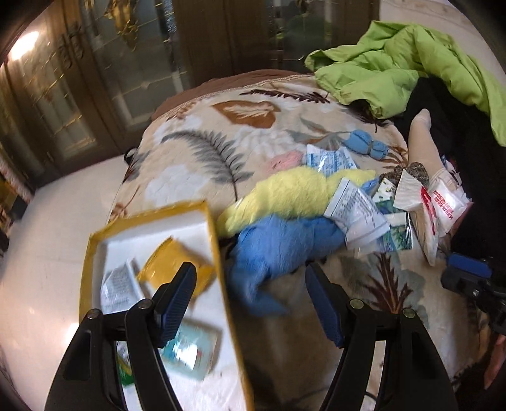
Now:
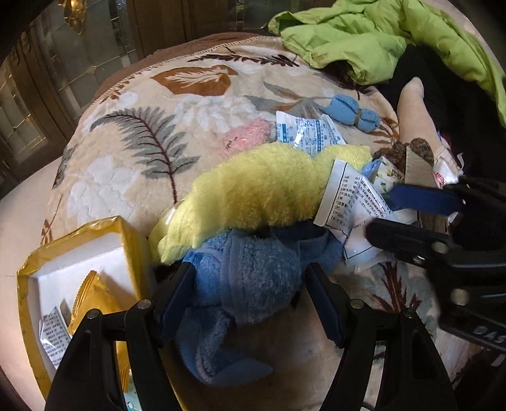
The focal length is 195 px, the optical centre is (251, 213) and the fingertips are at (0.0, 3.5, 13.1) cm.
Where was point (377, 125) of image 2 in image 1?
[386, 154]
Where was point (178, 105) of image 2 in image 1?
[236, 133]
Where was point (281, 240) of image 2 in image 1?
[303, 224]
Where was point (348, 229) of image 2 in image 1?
[348, 223]
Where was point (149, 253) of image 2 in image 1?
[216, 230]
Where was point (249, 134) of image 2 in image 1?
[288, 160]
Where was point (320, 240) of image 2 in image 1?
[328, 227]
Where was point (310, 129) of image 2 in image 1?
[329, 158]
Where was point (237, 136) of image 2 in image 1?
[280, 161]
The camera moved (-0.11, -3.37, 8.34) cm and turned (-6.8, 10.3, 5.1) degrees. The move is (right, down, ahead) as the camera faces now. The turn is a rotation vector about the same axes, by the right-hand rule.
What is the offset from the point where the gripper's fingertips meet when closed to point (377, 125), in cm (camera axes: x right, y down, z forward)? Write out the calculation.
Same point in image 1: (386, 154)
Lens distortion: too large to triangulate
Depth ≈ 20.4 cm
Right of the camera ≈ 17.2 cm
Down from the camera ≈ -12.0 cm
Offset = (right, down, depth) − fingertips = (17.2, -12.0, 20.4) − (0.0, 3.5, 13.1) = (17.2, -15.5, 7.3) cm
Between the fingers? no
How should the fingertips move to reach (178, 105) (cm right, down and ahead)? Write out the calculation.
Same point in image 1: (236, 133)
Lens distortion: too large to triangulate
Depth ≈ 21.3 cm
Right of the camera ≈ -9.5 cm
Down from the camera ≈ -14.1 cm
Offset = (right, down, depth) − fingertips = (-9.5, -14.1, 21.3) − (0.0, 3.5, 13.1) = (-9.5, -17.6, 8.2) cm
Between the fingers? no
